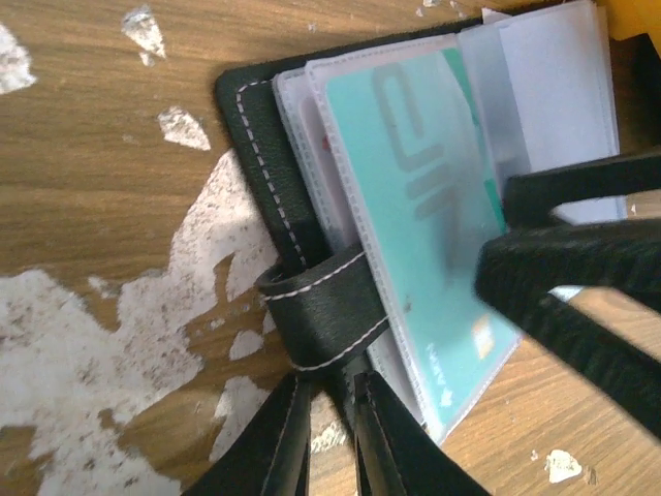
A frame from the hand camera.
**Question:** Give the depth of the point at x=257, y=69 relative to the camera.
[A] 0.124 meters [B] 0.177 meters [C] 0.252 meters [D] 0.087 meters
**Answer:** D

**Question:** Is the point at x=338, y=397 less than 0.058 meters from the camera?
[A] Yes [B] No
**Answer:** B

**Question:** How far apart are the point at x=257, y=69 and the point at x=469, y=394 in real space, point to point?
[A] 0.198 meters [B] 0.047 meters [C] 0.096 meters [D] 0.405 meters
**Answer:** C

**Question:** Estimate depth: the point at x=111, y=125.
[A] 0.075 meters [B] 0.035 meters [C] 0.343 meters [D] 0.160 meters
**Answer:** A

